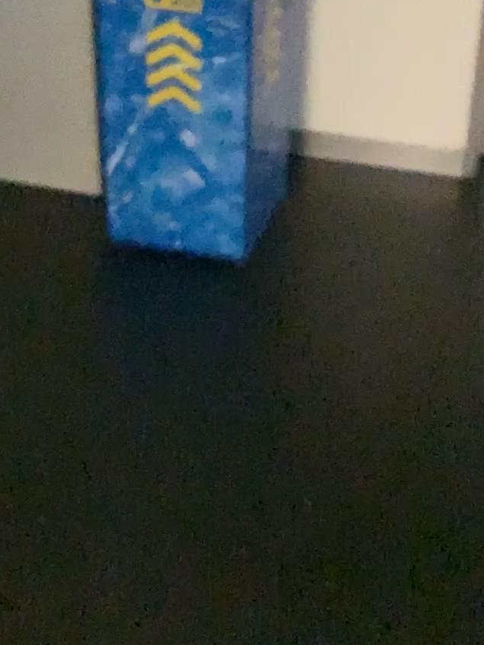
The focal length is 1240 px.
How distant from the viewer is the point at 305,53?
3.33 m

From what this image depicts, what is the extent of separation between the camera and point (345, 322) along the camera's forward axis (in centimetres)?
272

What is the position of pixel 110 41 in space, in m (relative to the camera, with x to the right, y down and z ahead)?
(-0.30, -0.65, 2.81)

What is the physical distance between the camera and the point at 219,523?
2.18 m

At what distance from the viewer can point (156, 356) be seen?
8.57 ft

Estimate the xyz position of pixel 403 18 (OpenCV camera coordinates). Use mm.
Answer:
(420, -792, 3183)

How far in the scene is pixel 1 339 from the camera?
2.64 m

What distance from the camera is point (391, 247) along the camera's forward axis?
3003mm

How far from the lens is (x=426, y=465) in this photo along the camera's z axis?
232cm

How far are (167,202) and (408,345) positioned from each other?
0.68 m

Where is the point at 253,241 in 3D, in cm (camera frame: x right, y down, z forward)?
(3, -19, 297)

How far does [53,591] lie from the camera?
2.02m

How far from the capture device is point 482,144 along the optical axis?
11.3 ft
